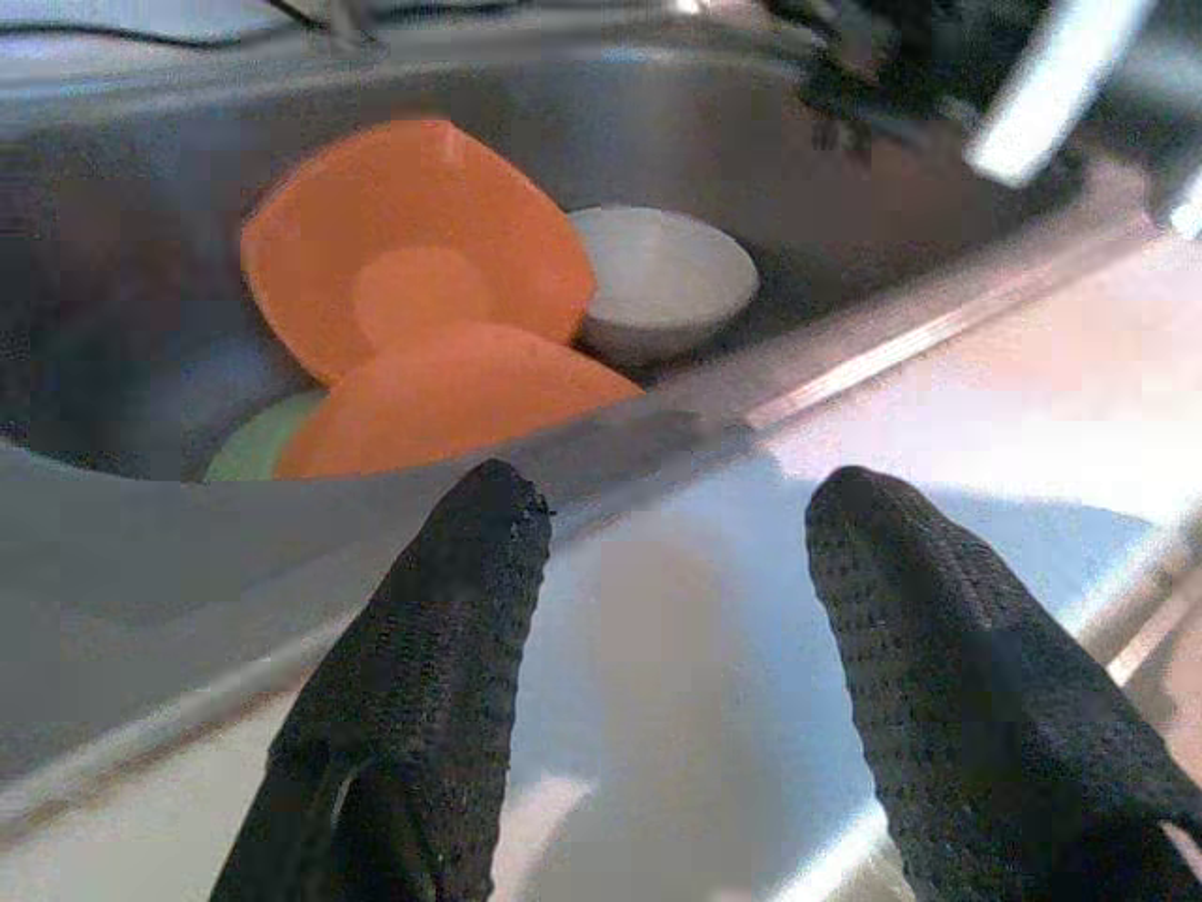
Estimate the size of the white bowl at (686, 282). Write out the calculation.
Physical size: about 11.4 cm
Opposite edges: (596, 289), (759, 277)
Apparent size = sqrt((759 - 596)^2 + (289 - 277)^2) = 163 px
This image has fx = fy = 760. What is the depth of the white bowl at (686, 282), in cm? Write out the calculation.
Depth = focal length * physical size / apparent size = 760 * 11.4 / 163 = 53.2 cm
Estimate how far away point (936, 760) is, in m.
0.066
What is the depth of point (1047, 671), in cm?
6.1
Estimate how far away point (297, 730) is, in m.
0.062
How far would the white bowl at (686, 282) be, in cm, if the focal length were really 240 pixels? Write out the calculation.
Depth = focal length * physical size / apparent size = 240 * 11.4 / 163 = 16.8 cm
